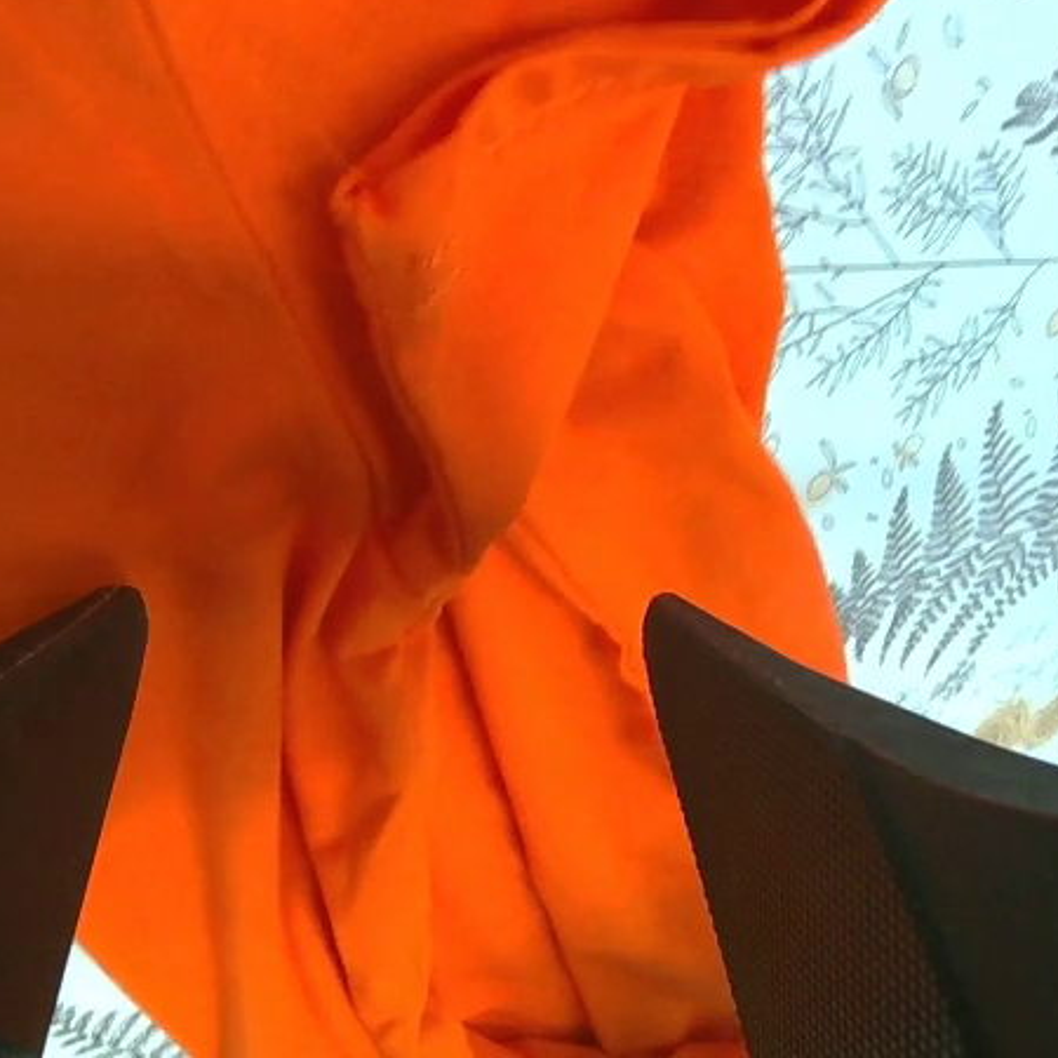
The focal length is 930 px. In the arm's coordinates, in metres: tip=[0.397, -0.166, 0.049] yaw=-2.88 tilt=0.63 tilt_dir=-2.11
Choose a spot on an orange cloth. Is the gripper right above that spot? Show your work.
Orange cloth: pixel (76, 271)
Going straight down, the gripper lands at: (343, 567)
Gap right in the image ≈ -0.036 m
Gap up in the image ≈ 0.054 m
Image right, in the arm's axes = (cos(yaw), sin(yaw)) = (cos(-2.88), sin(-2.88)) = (-0.966, -0.259)
Image up, in the arm's axes = (-sin(yaw), cos(yaw)) = (0.259, -0.966)
Move = gap right * image right + gap up * image up = -0.036 * (-0.966, -0.259) + 0.054 * (0.259, -0.966) = (0.049, -0.043) m
Goal = tip + move = (0.397, -0.166) + (0.049, -0.043) = (0.446, -0.209) m
Distance to move = sqrt(0.049^2 + (-0.043)^2) = 0.065 m
Lined up (within 0.02 m)? 0.065 >= 0.02, so no
